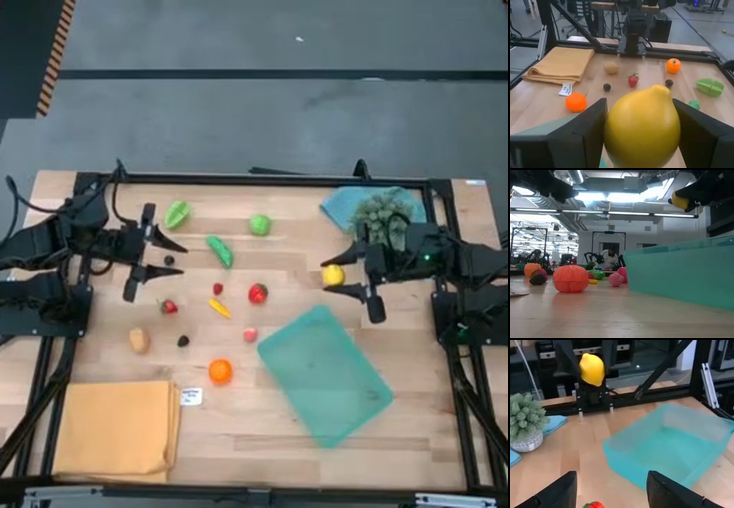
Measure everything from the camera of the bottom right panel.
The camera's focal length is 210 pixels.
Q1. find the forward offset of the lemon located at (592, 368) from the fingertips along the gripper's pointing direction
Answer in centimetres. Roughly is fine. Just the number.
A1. 26

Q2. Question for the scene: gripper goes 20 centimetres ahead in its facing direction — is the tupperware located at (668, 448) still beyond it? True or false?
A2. true

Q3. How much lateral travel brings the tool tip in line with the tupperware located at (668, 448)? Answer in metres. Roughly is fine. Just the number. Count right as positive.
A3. 0.17

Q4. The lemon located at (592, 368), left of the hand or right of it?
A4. left

